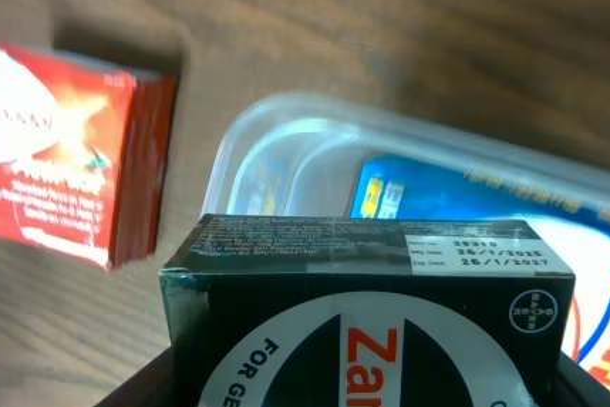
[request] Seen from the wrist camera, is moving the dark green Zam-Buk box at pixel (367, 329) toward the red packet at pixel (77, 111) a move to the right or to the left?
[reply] Left
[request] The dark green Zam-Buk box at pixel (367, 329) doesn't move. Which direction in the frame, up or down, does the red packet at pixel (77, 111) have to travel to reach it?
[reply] Down
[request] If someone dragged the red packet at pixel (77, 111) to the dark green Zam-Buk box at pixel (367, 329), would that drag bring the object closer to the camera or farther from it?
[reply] Closer
